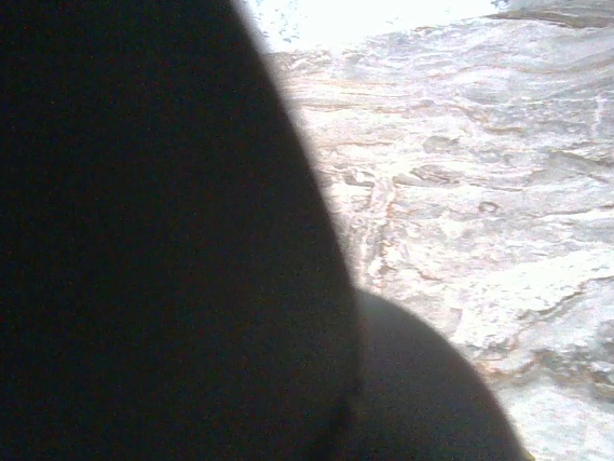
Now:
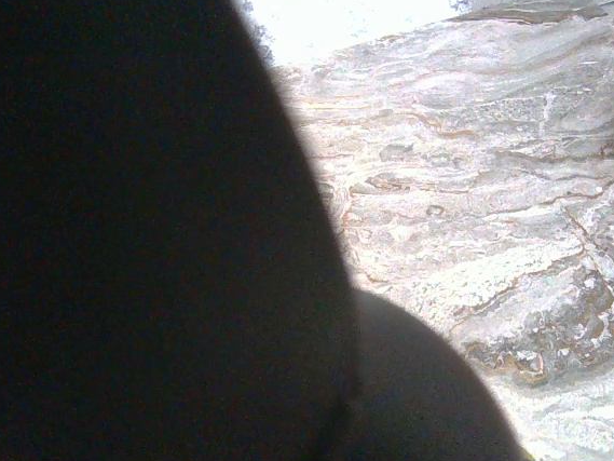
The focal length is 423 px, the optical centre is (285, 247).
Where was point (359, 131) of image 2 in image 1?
[399, 119]
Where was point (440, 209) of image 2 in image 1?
[494, 207]
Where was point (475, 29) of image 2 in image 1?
[514, 28]
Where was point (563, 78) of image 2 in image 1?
[612, 82]
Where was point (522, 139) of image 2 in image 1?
[575, 141]
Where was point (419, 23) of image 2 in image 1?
[456, 17]
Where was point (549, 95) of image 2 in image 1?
[599, 98]
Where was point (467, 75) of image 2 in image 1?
[511, 72]
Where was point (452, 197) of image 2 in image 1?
[505, 194]
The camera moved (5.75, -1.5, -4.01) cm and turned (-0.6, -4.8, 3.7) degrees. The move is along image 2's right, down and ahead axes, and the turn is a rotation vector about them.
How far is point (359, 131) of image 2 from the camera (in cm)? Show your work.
Match in image 1: (399, 119)
Lens distortion: small
With the camera's turn undone = (399, 119) rotated by (0.6, 4.8, -3.7) degrees = (429, 102)
Parallax in x = 429 − 359 = 70 px
Pixels from centre = 429 − 285 = 144 px
Depth = (focal length × move right − pixels from centre × move ahead) / parallax = (423 × 5.75 − 144 × (-4.01)) / 70 = (2432.25 − (-577.44)) / 70 = 3009.69 / 70 = 43.0 cm
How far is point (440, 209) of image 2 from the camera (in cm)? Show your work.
Match in image 1: (494, 207)
Lens distortion: small
With the camera's turn undone = (494, 207) rotated by (0.6, 4.8, -3.7) degrees = (537, 185)
Parallax in x = 537 − 440 = 97 px
Pixels from centre = 537 − 285 = 252 px
Depth = (focal length × move right − pixels from centre × move ahead) / parallax = (423 × 5.75 − 252 × (-4.01)) / 97 = (2432.25 − (-1010.52)) / 97 = 3442.77 / 97 = 35.5 cm
